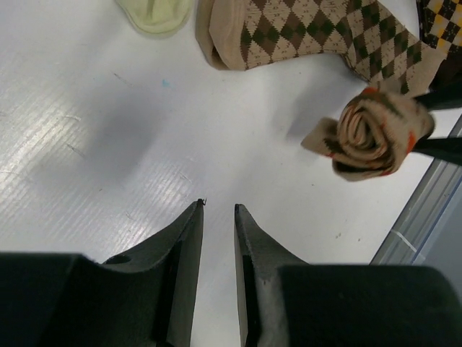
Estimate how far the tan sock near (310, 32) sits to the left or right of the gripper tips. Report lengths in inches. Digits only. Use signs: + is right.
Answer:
3.2
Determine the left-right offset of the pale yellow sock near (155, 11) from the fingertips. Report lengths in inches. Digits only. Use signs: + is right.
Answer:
-2.0
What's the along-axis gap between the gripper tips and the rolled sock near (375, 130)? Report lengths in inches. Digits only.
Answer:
2.5
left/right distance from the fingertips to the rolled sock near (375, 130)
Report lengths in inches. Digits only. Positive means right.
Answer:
4.1
